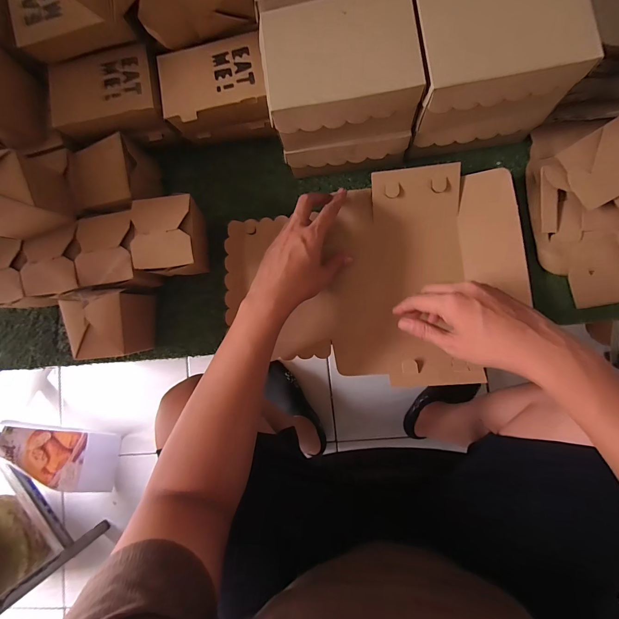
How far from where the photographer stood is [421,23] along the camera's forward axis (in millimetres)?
347

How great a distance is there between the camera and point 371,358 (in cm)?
45.4

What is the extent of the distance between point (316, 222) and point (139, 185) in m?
0.26

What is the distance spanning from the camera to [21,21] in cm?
39.6

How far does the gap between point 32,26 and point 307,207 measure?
0.40m

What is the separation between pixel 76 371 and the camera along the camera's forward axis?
3.142 feet

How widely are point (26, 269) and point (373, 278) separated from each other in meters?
0.48

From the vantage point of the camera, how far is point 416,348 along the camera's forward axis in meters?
0.45

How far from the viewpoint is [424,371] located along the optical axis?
439 mm

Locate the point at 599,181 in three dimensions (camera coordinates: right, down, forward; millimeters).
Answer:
(384, -170, 432)

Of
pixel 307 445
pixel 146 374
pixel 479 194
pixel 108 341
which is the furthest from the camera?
pixel 146 374

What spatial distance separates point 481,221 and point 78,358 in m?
0.57

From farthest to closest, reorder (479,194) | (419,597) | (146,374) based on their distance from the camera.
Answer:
(146,374)
(479,194)
(419,597)

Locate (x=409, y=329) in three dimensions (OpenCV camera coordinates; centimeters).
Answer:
(12.0, 2.4, 39.3)

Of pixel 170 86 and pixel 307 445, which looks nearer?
pixel 170 86

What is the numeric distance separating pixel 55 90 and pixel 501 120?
0.58 m

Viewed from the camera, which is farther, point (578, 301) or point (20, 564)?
point (20, 564)

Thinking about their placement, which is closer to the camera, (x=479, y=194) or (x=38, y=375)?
(x=479, y=194)

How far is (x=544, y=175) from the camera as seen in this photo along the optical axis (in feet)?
1.48

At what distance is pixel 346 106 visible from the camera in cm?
35.0

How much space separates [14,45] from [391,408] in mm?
937

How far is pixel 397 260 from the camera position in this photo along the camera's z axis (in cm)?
47.3

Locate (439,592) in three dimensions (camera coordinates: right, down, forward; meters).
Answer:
(0.118, 0.257, 0.297)
